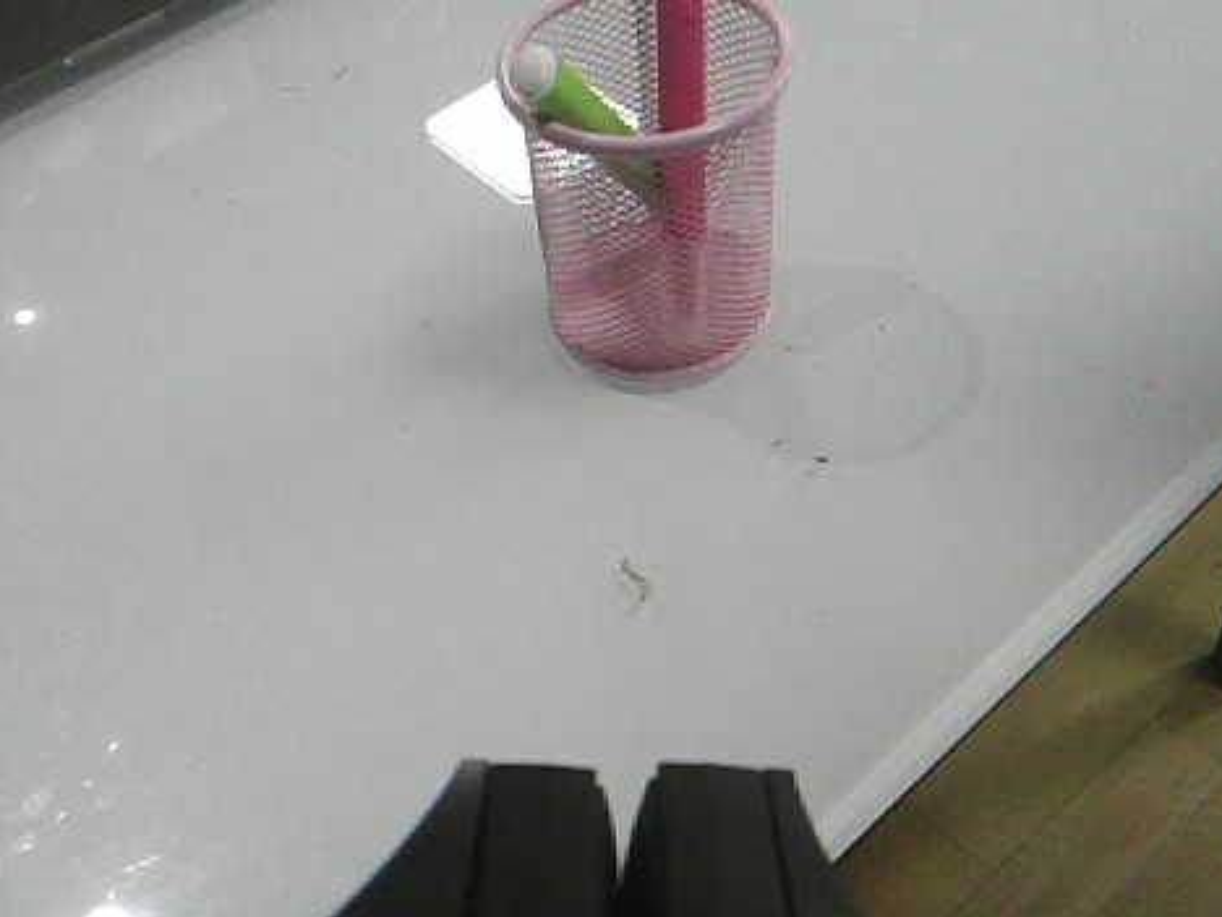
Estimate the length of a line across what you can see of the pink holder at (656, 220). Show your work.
Actual size ~ 7.5 cm
Edge pixels: (533, 189), (771, 189)
Size in the image = 771 - 533 = 238 px
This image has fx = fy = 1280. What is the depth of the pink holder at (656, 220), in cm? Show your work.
Distance = focal length * actual size / size in the image = 1280 * 7.5 / 238 = 40.3 cm
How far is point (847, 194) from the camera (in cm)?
49.3
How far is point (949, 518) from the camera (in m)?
0.40
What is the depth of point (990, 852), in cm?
109.3
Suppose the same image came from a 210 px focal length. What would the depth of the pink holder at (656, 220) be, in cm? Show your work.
Distance = focal length * actual size / size in the image = 210 * 7.5 / 238 = 6.6 cm
